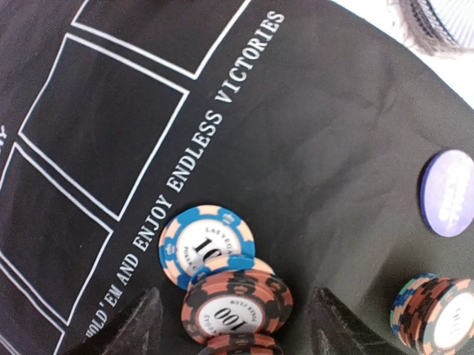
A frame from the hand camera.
<question>In this picture, the purple disc located at <446, 196> is left of the gripper or right? Answer in JSON.</question>
<answer>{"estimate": "right"}</answer>
<question>Need the vertical delta between the gripper's pointing axis and the purple disc located at <446, 196> in tool coordinates. Measure in mm. Answer in JSON. Positive means up.</question>
<answer>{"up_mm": 34}</answer>
